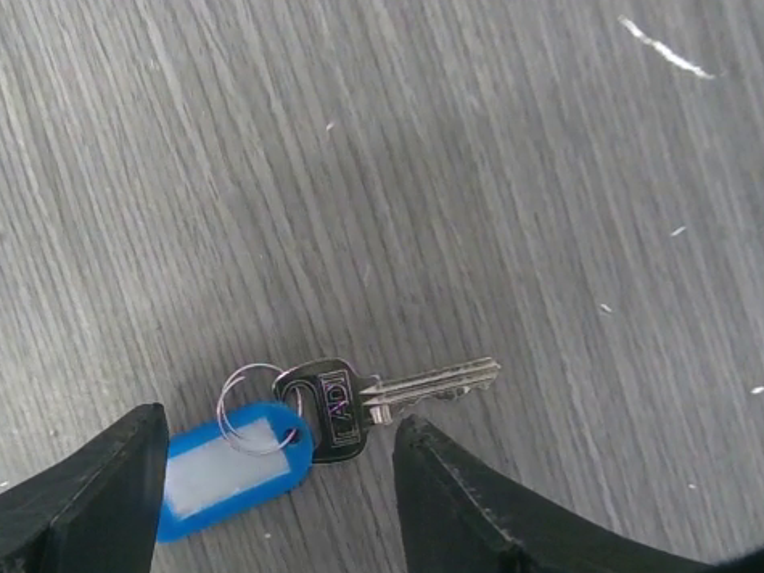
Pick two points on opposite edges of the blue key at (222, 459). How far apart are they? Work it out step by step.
True span ≈ 2.1 cm
Edge pixels: (207, 424), (244, 509)
Span in pixels = √((244 − 207)² + (509 − 424)²) = 93 px
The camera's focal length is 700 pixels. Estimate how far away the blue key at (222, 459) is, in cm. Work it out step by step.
Distance = focal length × true span ÷ span in pixels = 700 × 2.1 ÷ 93 = 15.8 cm
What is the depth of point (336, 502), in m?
0.165
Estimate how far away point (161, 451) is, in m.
0.145
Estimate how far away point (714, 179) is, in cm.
16.2
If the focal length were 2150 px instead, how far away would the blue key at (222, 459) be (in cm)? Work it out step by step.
Distance = focal length × true span ÷ span in pixels = 2150 × 2.1 ÷ 93 = 48.5 cm
